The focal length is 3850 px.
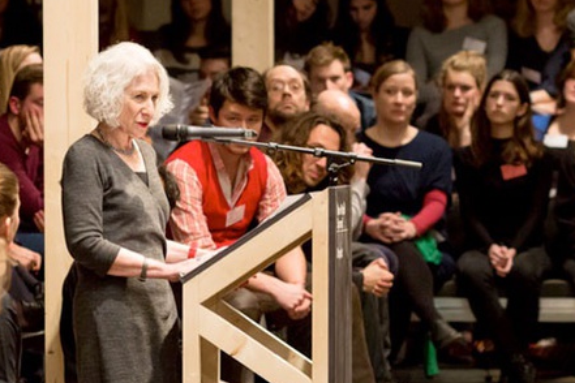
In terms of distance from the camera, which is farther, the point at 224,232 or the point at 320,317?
the point at 224,232

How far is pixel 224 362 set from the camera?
435 inches

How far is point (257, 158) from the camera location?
36.7 feet

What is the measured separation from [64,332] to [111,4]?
652cm

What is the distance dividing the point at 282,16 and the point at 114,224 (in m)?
7.36

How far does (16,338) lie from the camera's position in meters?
9.41

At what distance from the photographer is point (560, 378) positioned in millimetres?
14670

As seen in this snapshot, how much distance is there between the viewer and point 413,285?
1382cm

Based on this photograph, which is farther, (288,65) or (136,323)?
(288,65)

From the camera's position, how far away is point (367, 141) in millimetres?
14442

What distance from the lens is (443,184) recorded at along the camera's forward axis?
563 inches

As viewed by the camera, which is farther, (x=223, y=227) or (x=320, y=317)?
(x=223, y=227)

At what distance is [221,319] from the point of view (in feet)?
31.3

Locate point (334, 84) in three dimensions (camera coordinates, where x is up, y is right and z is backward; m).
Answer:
(0.42, 0.18, -14.91)

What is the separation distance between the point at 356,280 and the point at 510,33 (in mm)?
4823

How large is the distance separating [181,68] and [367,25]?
0.86 meters

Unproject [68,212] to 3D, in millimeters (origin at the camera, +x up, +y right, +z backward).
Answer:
(-55, -558, -9818)

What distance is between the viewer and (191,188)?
35.4 ft

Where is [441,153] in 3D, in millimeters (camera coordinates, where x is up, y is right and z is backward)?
(143, 572, -14332)

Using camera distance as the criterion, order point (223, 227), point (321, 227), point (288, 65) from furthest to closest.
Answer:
point (288, 65), point (223, 227), point (321, 227)

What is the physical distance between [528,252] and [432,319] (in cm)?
65

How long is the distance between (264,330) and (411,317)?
4.80 metres

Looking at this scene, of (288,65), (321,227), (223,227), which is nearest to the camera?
(321,227)
